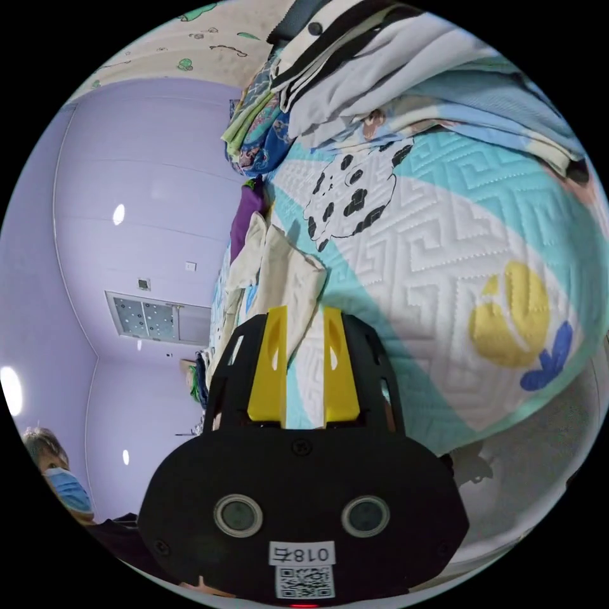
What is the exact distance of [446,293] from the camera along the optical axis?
0.239ft

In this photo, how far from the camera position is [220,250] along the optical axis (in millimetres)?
1391

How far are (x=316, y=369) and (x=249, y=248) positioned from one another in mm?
384

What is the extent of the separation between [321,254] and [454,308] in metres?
0.151

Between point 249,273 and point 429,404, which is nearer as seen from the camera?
point 429,404

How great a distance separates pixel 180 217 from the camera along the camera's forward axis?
3.536ft

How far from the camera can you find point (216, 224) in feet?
3.991

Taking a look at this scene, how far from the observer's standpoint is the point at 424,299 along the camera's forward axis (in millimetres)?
83

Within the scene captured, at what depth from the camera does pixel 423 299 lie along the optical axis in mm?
83

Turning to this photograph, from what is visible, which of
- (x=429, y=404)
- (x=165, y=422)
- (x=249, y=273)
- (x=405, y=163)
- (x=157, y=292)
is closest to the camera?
(x=429, y=404)

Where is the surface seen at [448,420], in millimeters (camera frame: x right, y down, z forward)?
(73, 56, 62)

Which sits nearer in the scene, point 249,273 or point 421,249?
point 421,249

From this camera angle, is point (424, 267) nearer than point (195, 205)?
Yes

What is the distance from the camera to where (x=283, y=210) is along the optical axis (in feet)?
1.094

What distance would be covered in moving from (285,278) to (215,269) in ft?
4.975

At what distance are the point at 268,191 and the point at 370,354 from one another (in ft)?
1.891

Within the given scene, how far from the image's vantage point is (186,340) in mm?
2115

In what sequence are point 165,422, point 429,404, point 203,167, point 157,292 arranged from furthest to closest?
point 165,422
point 157,292
point 203,167
point 429,404

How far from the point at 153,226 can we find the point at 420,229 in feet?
5.590

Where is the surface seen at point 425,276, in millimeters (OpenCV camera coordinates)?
(66, -18, 83)

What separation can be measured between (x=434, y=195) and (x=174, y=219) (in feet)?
5.265

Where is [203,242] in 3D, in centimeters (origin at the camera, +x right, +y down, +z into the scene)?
(-84.1, -55.9, 128.6)

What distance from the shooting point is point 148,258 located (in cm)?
118.2
